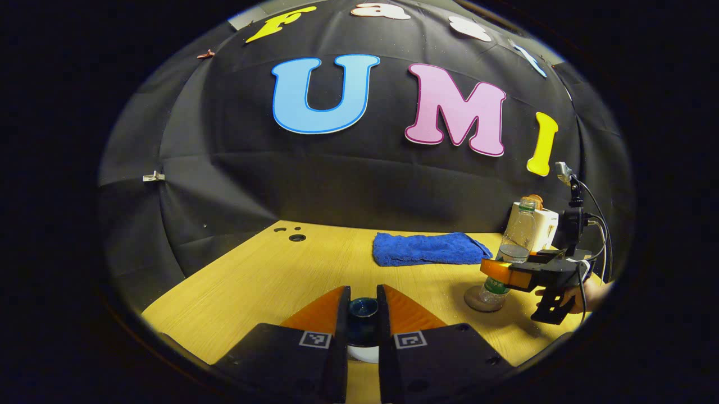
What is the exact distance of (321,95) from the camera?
16.19 inches

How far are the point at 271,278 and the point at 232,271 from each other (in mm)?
99

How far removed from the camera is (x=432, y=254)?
418mm

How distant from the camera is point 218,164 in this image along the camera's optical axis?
1.668 feet

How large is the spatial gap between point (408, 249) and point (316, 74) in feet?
2.037

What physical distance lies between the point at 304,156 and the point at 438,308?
0.547 meters

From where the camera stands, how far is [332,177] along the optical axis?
530mm

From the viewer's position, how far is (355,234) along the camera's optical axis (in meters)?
0.591

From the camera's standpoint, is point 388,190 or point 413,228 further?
point 413,228

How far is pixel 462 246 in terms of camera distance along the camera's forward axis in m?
0.439

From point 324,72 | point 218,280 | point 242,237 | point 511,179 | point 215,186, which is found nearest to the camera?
point 218,280

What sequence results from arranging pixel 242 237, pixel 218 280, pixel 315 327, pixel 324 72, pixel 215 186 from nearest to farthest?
pixel 315 327 → pixel 218 280 → pixel 324 72 → pixel 215 186 → pixel 242 237

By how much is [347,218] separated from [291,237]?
20.2cm

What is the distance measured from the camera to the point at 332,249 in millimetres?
486

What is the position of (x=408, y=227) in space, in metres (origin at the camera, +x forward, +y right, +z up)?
(0.597, 0.170, -0.081)

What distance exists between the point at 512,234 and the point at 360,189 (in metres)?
0.428

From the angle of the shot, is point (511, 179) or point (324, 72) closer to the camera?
point (324, 72)

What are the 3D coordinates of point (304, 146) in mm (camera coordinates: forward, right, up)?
(485, -160, 203)

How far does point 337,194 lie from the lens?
560mm

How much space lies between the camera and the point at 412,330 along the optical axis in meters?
0.072

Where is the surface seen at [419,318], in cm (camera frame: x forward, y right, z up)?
(8.3, 3.6, -7.6)

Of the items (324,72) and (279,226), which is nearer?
(324,72)

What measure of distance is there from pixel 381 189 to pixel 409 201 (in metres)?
0.100
